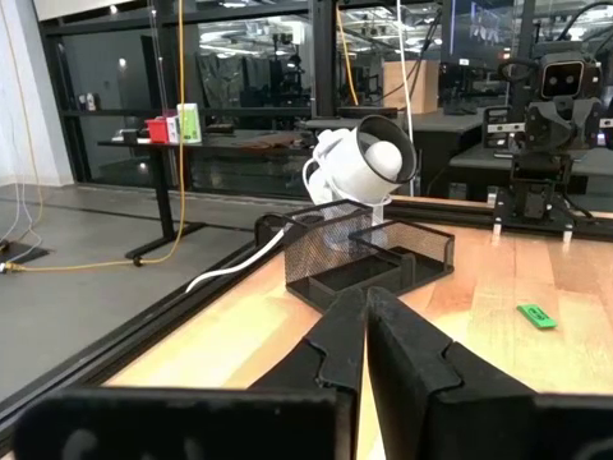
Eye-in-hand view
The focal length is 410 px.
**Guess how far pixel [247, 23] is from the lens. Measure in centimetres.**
About 356.5 cm

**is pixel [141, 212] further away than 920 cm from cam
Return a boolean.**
False

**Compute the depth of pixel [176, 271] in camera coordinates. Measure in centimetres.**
About 262.8 cm

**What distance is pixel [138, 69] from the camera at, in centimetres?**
About 401.5 cm

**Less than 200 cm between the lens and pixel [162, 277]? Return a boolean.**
False

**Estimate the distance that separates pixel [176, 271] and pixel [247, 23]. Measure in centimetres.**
About 225.0 cm

